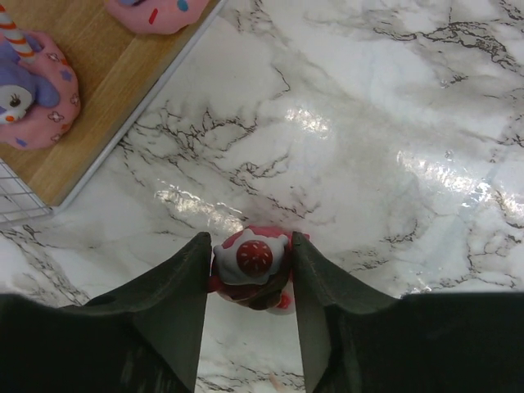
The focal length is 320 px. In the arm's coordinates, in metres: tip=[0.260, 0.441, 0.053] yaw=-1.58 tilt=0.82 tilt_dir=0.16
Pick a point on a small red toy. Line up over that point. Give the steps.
Small red toy: pixel (251, 276)
Where the gripper would land: (251, 240)
Gap right in the image: about 0.006 m
Gap up in the image: about -0.010 m
Image right, in the arm's axes = (cos(yaw), sin(yaw)) = (cos(-1.58), sin(-1.58)) = (-0.009, -1.000)
Image up, in the arm's axes = (-sin(yaw), cos(yaw)) = (1.000, -0.009)
Move = gap right * image right + gap up * image up = 0.006 * (-0.009, -1.000) + (-0.010) * (1.000, -0.009) = (-0.010, -0.006) m
Target = tip + move = (0.260, 0.441) + (-0.010, -0.006) = (0.250, 0.435) m
Distance to move = sqrt((-0.010)^2 + (-0.006)^2) = 0.012 m
Lined up already (within 0.02 m)? 0.012 < 0.02, so yes
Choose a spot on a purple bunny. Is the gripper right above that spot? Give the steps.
Purple bunny: pixel (22, 88)
Where the gripper would land: (251, 240)
Gap right in the image: about -0.097 m
Gap up in the image: about 0.070 m
Image right, in the arm's axes = (cos(yaw), sin(yaw)) = (cos(-1.58), sin(-1.58)) = (-0.009, -1.000)
Image up, in the arm's axes = (-sin(yaw), cos(yaw)) = (1.000, -0.009)
Move = gap right * image right + gap up * image up = -0.097 * (-0.009, -1.000) + 0.070 * (1.000, -0.009) = (0.071, 0.096) m
Target = tip + move = (0.260, 0.441) + (0.071, 0.096) = (0.331, 0.537) m
Distance to move = sqrt(0.071^2 + 0.096^2) = 0.119 m
Lined up (within 0.02 m)? 0.119 >= 0.02, so no
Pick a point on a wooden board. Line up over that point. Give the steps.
Wooden board: pixel (117, 63)
Where the gripper would land: (251, 240)
Gap right in the image: about -0.077 m
Gap up in the image: about 0.092 m
Image right, in the arm's axes = (cos(yaw), sin(yaw)) = (cos(-1.58), sin(-1.58)) = (-0.009, -1.000)
Image up, in the arm's axes = (-sin(yaw), cos(yaw)) = (1.000, -0.009)
Move = gap right * image right + gap up * image up = -0.077 * (-0.009, -1.000) + 0.092 * (1.000, -0.009) = (0.093, 0.076) m
Target = tip + move = (0.260, 0.441) + (0.093, 0.076) = (0.353, 0.517) m
Distance to move = sqrt(0.093^2 + 0.076^2) = 0.120 m
Lined up already (within 0.02 m)? 0.120 >= 0.02, so no
